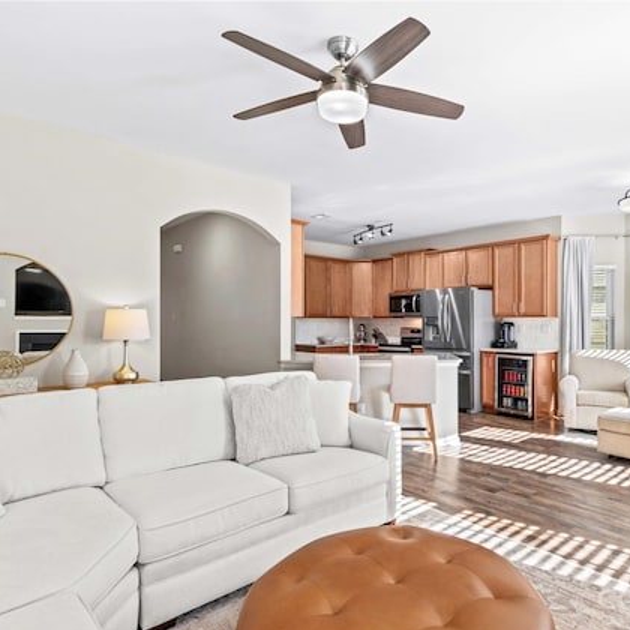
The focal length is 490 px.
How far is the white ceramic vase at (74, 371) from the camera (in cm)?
351.8
